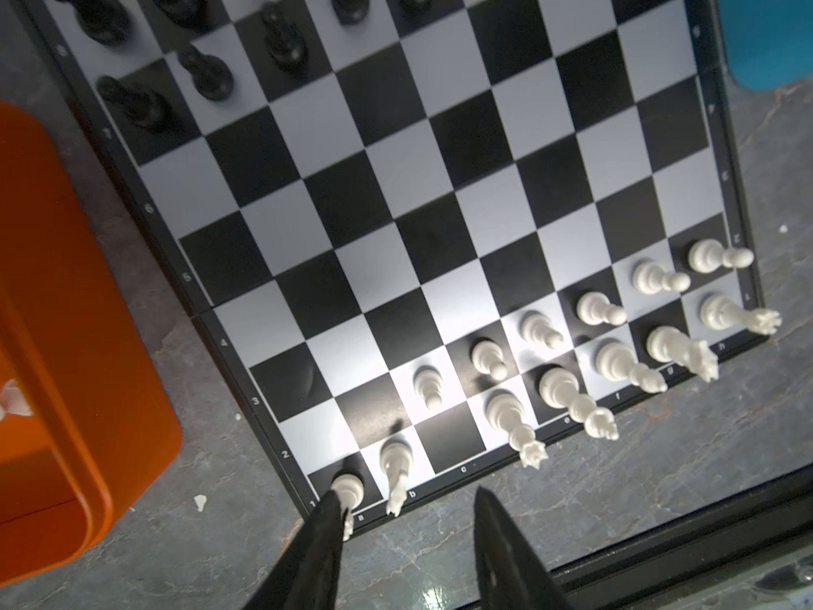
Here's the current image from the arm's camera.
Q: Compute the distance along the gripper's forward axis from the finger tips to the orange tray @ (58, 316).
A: I'd say 6.2 centimetres.
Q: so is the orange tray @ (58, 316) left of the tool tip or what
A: yes
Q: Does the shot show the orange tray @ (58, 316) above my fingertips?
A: Yes.
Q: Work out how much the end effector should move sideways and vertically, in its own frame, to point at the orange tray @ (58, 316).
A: Shift 14.1 centimetres left and 2.4 centimetres up.
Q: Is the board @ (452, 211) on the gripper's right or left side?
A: Right, I think.
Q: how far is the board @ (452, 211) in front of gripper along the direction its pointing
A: Approximately 10.4 centimetres.
